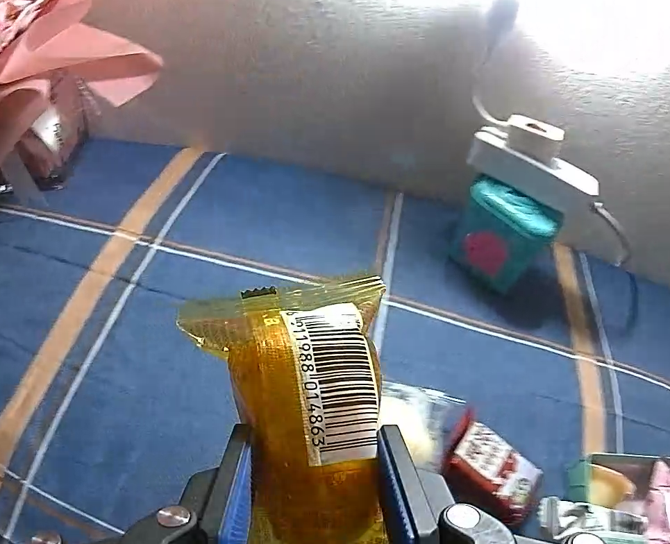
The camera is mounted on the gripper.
(1) Find a blue plaid cloth and give the pixel.
Solution: [71, 338]
